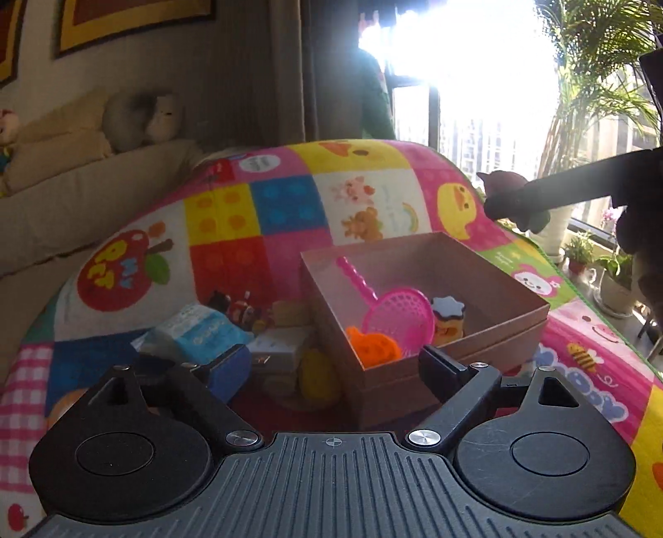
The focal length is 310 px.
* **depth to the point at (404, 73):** 100.5 inches.
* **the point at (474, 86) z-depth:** 76.4 inches.
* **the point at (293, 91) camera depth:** 26.9 inches.
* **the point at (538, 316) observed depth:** 9.3 inches.
